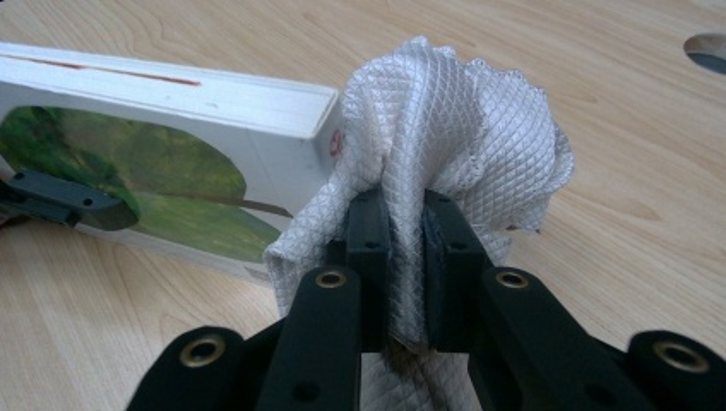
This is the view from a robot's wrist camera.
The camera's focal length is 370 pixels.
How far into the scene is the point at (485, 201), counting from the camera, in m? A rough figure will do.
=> 0.12 meters.
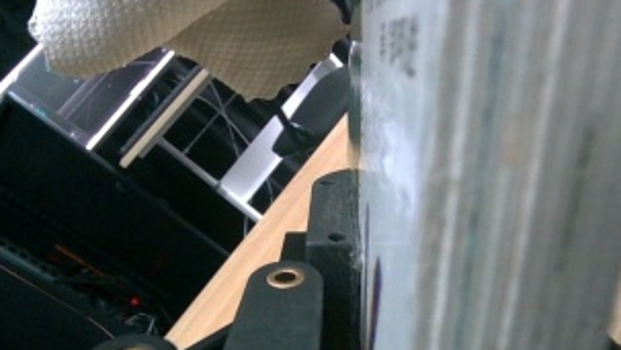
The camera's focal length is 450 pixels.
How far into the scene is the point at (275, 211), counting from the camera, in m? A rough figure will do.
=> 0.53 meters.
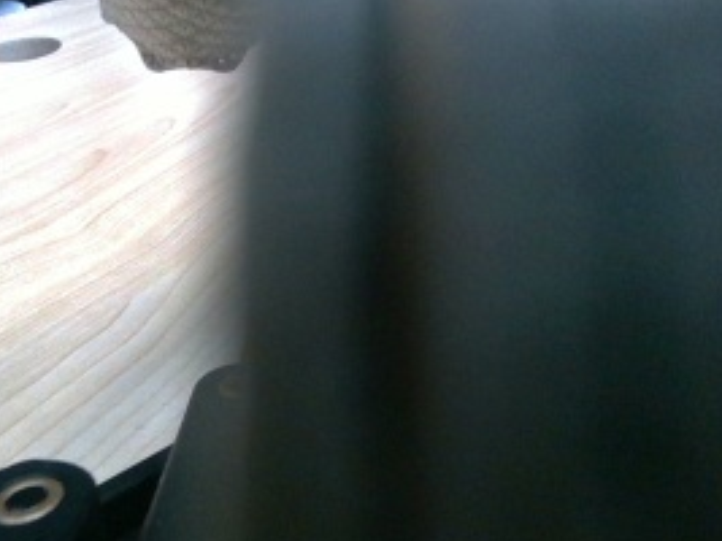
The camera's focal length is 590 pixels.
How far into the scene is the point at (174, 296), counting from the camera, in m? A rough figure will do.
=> 0.19 meters.
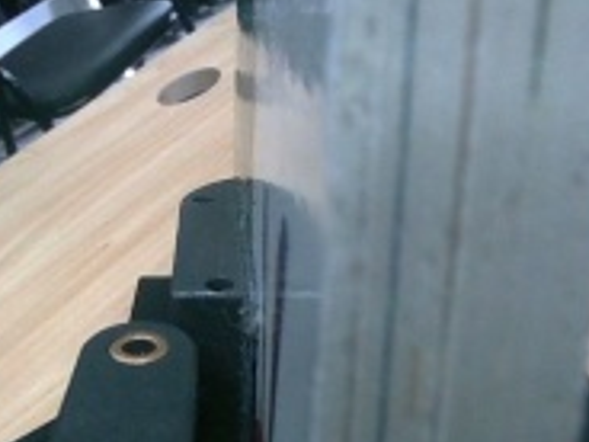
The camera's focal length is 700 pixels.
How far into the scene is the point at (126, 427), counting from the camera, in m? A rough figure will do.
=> 0.06 meters.
